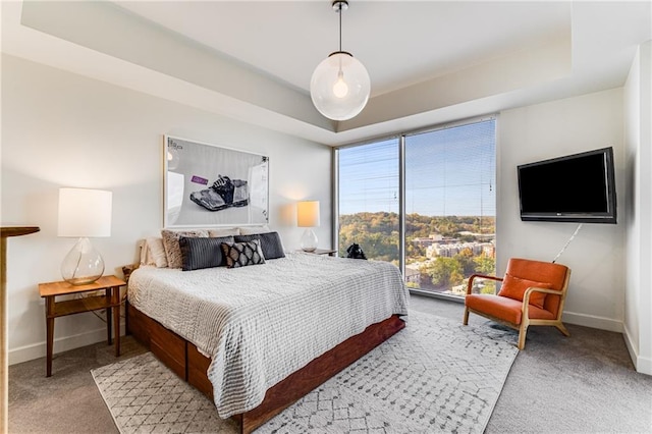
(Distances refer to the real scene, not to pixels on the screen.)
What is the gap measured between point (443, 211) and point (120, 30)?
4191 mm

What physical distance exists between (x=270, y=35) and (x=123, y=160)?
1953 millimetres

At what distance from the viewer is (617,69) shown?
9.01 feet

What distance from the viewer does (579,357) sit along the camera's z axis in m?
2.57

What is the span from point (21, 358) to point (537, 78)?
537 cm

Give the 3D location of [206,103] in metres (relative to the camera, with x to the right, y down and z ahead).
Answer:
(-1.42, -1.35, 3.55)

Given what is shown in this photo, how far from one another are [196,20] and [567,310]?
4887mm

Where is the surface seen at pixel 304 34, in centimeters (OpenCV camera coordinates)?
(-21, -172, 280)

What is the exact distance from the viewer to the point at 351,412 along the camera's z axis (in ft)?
6.13

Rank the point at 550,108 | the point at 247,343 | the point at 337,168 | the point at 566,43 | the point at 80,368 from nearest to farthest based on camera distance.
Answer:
the point at 247,343, the point at 80,368, the point at 566,43, the point at 550,108, the point at 337,168

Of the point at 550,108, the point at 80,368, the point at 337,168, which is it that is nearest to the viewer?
the point at 80,368

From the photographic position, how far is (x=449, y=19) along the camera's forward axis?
261 cm

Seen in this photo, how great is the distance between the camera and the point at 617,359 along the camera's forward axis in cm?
253

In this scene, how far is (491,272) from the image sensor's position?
13.0 feet

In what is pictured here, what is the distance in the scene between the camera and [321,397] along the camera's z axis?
201cm

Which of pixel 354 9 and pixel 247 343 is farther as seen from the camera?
pixel 354 9

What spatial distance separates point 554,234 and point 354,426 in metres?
3.23

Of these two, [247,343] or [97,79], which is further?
[97,79]

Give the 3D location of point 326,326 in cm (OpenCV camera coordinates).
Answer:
(0, 80, 217)

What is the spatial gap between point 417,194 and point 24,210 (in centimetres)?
452

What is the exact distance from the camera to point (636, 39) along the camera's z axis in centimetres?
229

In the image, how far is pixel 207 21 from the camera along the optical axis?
263cm

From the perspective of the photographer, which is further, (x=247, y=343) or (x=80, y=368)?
(x=80, y=368)
